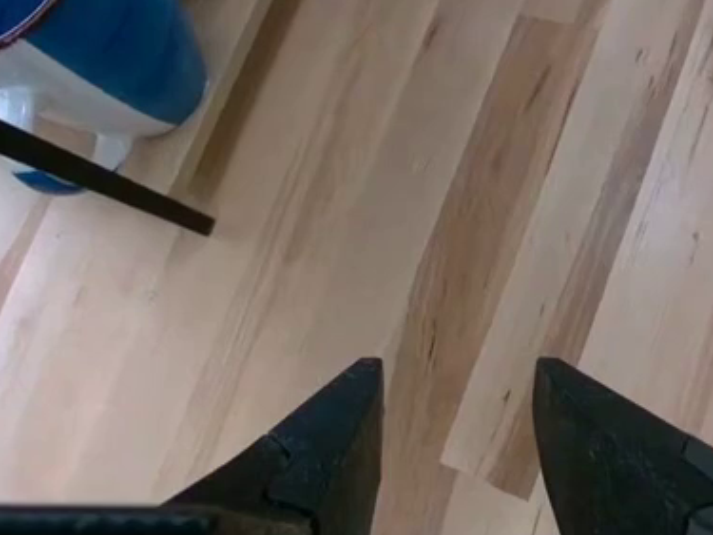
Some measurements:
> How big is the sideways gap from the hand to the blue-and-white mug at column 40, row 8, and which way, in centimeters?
13.1 centimeters to the left or so.
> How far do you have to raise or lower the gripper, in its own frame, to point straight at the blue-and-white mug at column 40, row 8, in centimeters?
You'd move 7.1 centimeters up.
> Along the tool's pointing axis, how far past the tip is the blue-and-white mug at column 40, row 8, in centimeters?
About 11.8 centimeters.
